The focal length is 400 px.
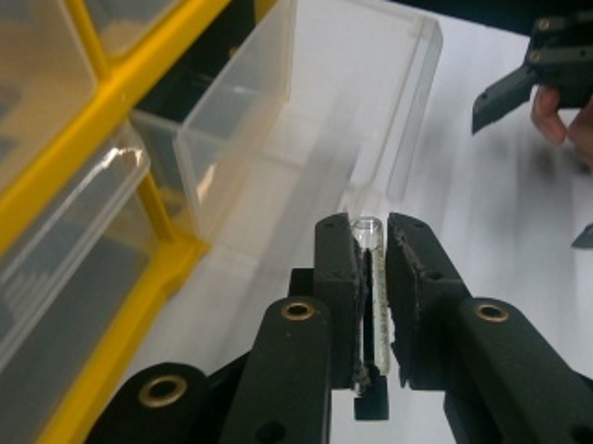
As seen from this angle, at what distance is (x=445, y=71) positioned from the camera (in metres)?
0.338

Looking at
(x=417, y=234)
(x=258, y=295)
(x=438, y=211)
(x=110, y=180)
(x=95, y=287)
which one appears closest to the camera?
(x=417, y=234)

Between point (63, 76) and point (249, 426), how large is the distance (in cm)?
11.0

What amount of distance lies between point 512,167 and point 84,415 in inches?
11.61

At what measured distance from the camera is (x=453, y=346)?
2.69 inches

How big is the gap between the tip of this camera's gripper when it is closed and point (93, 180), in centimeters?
8.8

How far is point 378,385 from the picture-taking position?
0.080m

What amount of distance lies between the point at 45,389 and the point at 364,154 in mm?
216

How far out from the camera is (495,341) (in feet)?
0.195

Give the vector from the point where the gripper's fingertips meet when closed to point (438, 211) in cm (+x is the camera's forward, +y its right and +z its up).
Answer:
(14.5, 7.3, 1.4)

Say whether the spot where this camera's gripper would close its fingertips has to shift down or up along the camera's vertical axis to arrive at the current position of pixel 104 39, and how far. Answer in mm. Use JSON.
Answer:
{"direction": "up", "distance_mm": 62}

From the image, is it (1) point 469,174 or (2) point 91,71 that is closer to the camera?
(2) point 91,71

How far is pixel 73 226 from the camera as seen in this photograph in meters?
0.130

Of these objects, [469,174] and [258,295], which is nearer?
[258,295]

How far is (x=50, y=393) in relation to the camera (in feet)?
0.544

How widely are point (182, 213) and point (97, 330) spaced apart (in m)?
0.062

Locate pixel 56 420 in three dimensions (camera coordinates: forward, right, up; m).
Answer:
(0.160, -0.090, -0.075)

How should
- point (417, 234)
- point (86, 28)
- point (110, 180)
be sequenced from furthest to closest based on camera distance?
1. point (110, 180)
2. point (86, 28)
3. point (417, 234)

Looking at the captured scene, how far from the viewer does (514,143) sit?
29.8cm

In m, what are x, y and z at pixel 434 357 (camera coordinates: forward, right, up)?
(0.075, 0.027, -0.026)

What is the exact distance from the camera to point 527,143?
0.300m

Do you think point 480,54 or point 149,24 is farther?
point 480,54

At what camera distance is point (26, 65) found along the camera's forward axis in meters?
0.106

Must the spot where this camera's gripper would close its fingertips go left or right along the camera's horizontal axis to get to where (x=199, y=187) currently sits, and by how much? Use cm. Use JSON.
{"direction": "left", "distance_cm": 6.1}

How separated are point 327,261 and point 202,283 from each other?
147 mm

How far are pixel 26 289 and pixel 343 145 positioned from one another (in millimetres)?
207

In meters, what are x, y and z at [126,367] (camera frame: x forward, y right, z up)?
(0.194, -0.078, -0.068)
